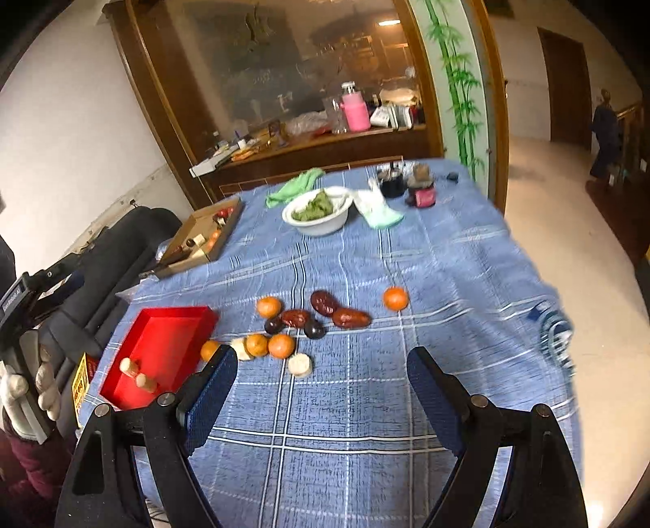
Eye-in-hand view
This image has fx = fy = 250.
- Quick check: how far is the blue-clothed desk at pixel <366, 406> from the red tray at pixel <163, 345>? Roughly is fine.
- 39 centimetres
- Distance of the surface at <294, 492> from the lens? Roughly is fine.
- 18 centimetres
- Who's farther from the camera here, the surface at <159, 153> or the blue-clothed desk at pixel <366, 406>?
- the surface at <159, 153>
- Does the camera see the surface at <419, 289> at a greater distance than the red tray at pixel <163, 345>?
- no
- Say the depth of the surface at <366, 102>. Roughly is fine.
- 80 centimetres
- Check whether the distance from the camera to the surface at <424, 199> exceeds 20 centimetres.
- yes
